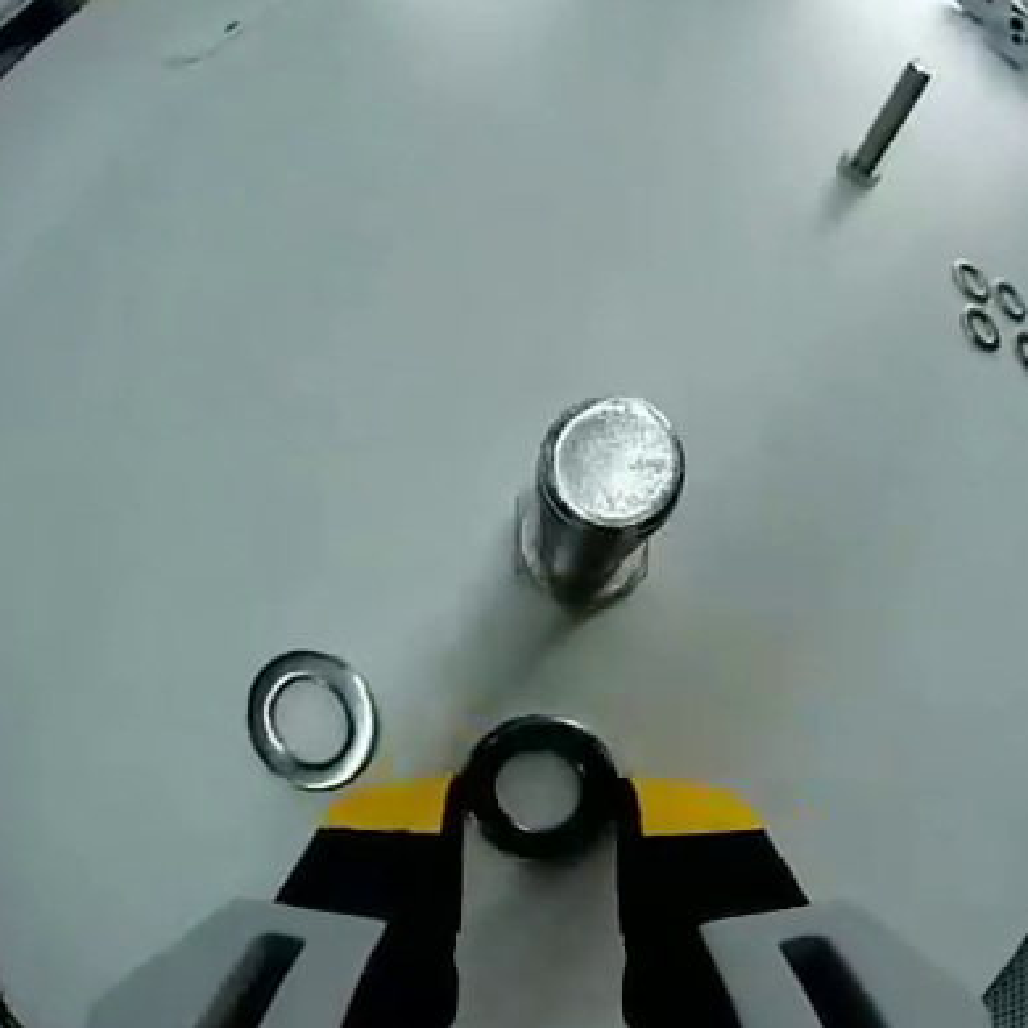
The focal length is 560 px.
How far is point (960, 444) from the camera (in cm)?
14.0
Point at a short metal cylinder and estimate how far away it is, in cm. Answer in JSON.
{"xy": [612, 457], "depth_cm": 6.9}
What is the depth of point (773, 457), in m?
0.139
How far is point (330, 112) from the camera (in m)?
0.170
